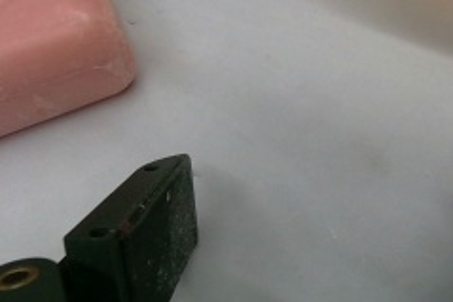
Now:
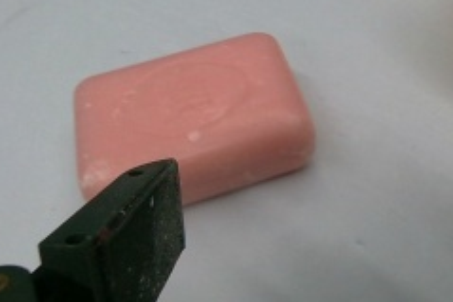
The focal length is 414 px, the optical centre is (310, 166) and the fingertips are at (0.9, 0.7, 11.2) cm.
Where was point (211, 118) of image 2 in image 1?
out of view
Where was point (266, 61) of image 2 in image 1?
out of view
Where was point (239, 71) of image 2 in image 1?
out of view
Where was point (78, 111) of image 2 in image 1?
out of view
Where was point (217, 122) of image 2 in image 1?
out of view
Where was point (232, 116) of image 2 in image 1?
out of view
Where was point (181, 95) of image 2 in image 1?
out of view
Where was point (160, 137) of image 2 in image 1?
out of view
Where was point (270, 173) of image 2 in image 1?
[78, 98]
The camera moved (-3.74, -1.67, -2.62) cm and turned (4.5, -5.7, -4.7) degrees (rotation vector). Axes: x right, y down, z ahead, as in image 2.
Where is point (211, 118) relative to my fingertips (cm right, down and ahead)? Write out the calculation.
In image 1: out of view, so can't triangulate
Depth by eye ≈ 13.3 cm
Right of the camera = (x − centre x) × depth ÷ focal length = (211 − 310) × 13.3 ÷ 414 = -3.2 cm
Down from the camera = (y − centre y) × depth ÷ focal length = (118 − 166) × 13.3 ÷ 414 = -1.5 cm
Offset = (right, down, depth) − fingertips = (-3.2, -1.5, 13.3) − (0.9, 0.7, 11.2) = (-4.1, -2.2, 2.1) cm
Between the fingers? no
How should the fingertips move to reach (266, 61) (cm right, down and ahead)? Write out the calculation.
In image 1: out of view, so can't triangulate
Depth by eye ≈ 14.5 cm
Right of the camera = (x − centre x) × depth ÷ focal length = (266 − 310) × 14.5 ÷ 414 = -1.5 cm
Down from the camera = (y − centre y) × depth ÷ focal length = (61 − 166) × 14.5 ÷ 414 = -3.7 cm
Offset = (right, down, depth) − fingertips = (-1.5, -3.7, 14.5) − (0.9, 0.7, 11.2) = (-2.4, -4.4, 3.3) cm
Between the fingers? no
